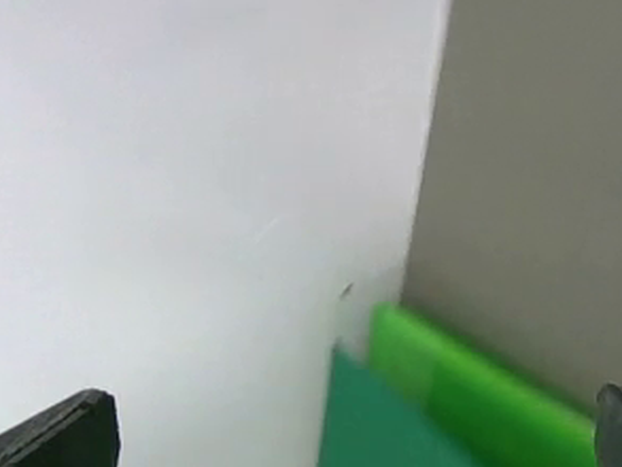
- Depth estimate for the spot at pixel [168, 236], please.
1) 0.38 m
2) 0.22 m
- 1)
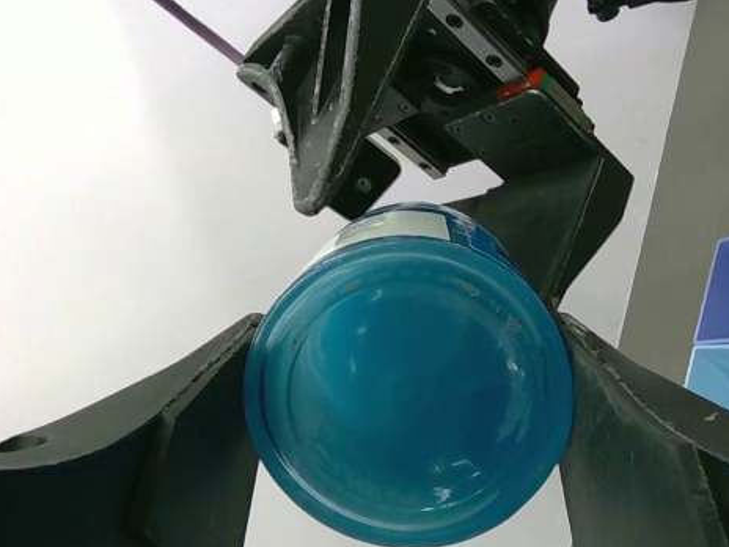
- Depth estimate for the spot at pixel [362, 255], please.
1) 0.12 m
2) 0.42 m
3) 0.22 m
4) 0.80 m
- 1)
